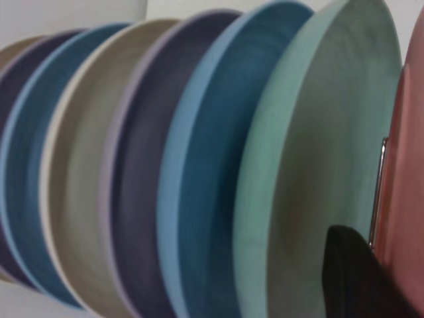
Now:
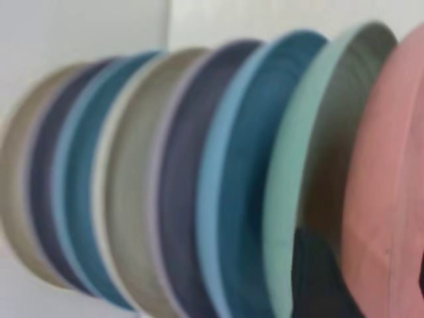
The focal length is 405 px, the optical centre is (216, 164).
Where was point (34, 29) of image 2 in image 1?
out of view
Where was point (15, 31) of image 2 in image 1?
out of view
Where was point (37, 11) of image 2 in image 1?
out of view
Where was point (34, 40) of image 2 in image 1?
out of view
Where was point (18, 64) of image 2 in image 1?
out of view
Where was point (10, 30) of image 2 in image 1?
out of view
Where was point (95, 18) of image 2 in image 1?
out of view
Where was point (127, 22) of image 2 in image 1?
out of view
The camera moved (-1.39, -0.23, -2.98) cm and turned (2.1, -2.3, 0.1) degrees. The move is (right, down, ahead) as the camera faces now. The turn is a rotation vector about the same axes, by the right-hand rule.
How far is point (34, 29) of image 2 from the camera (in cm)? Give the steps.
Match in image 1: out of view, so can't triangulate
Depth ≈ 49.1 cm
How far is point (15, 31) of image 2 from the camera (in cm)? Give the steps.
Match in image 1: out of view, so can't triangulate
Depth ≈ 47.7 cm
